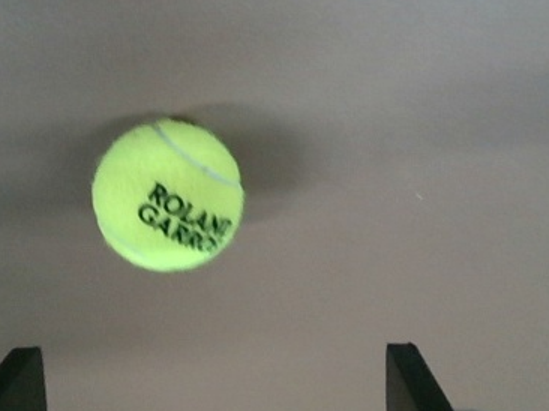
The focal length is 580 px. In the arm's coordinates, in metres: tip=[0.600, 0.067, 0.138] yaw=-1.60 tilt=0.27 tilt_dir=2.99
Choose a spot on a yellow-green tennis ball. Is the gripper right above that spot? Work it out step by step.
Yellow-green tennis ball: at (167, 195)
Where the gripper would land: (233, 196)
Gap right in the picture ≈ -0.026 m
Gap up in the picture ≈ 0.008 m
Picture right, in the arm's axes = (cos(yaw), sin(yaw)) = (cos(-1.60), sin(-1.60)) = (-0.029, -1.000)
Picture up, in the arm's axes = (-sin(yaw), cos(yaw)) = (1.000, -0.029)
Move = gap right · picture right + gap up · picture up = -0.026 · (-0.029, -1.000) + 0.008 · (1.000, -0.029) = (0.009, 0.026) m
New position = tip + move = (0.600, 0.067) + (0.009, 0.026) = (0.609, 0.093) m
Distance to move = √(0.009² + 0.026²) = 0.028 m
Lined up (within 0.02 m)? 0.028 ≥ 0.02, so no
